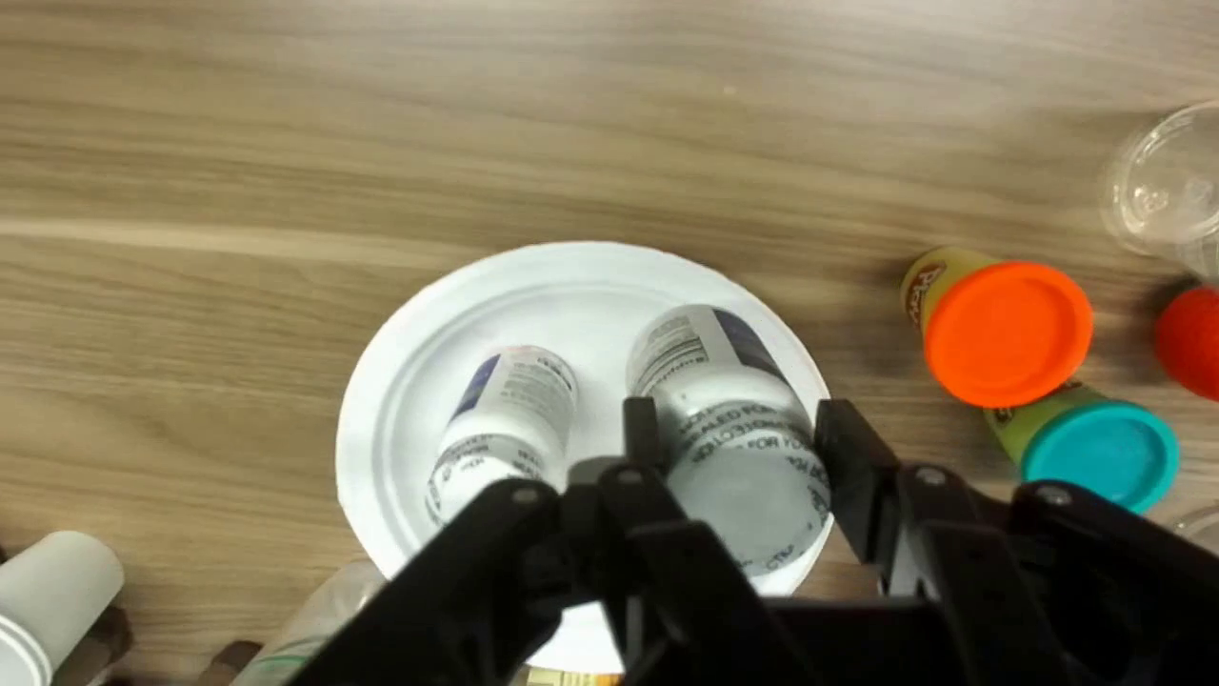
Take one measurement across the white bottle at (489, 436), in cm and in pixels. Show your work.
True size ≈ 4.2 cm
Edge pixels: (449, 424), (562, 459)
Apparent size = √((562 − 449)² + (459 − 424)²) = 118 px
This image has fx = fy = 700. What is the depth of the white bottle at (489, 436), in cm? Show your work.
Depth = focal length × true size / apparent size = 700 × 4.2 / 118 = 24.9 cm
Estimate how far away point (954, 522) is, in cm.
10.9
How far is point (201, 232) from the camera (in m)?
0.29
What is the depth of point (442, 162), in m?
0.28
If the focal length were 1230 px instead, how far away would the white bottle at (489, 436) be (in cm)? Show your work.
Depth = focal length × true size / apparent size = 1230 × 4.2 / 118 = 43.8 cm
